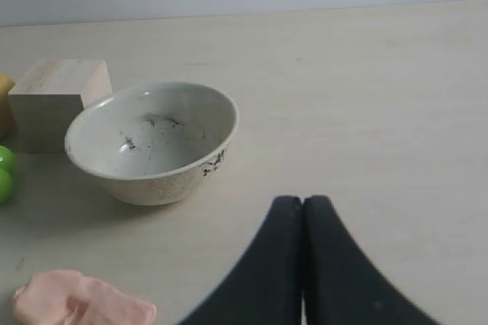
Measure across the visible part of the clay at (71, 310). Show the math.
Actual size ≈ 8.2 cm
Edges: (13, 305), (153, 318)
Size in the image = sqrt((153 - 13)^2 + (318 - 305)^2) = 141 px
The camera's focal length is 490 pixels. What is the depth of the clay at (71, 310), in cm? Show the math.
Depth = focal length * actual size / size in the image = 490 * 8.2 / 141 = 28.5 cm
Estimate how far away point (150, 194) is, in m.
0.335
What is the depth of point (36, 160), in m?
0.421
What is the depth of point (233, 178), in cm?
39.8
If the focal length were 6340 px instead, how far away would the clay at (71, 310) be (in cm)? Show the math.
Depth = focal length * actual size / size in the image = 6340 * 8.2 / 141 = 368.7 cm
